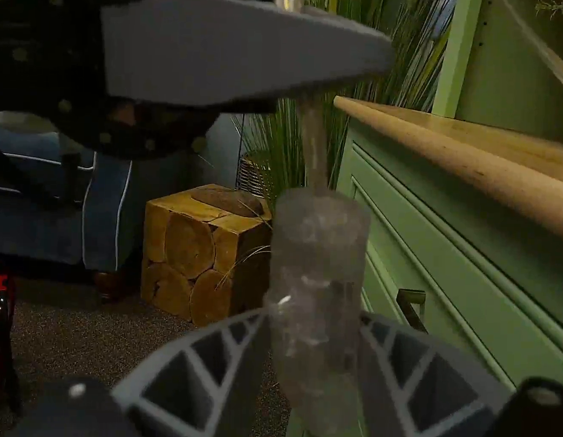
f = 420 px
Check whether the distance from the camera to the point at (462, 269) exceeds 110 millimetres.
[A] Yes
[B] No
[A]

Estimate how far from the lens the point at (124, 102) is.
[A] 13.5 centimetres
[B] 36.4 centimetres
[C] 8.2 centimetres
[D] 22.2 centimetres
[A]

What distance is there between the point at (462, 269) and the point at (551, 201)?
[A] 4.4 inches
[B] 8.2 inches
[A]

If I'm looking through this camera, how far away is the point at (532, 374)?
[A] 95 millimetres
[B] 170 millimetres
[B]

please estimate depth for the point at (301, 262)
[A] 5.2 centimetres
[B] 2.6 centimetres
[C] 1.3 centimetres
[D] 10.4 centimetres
[D]

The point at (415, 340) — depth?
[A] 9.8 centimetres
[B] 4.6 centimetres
[A]

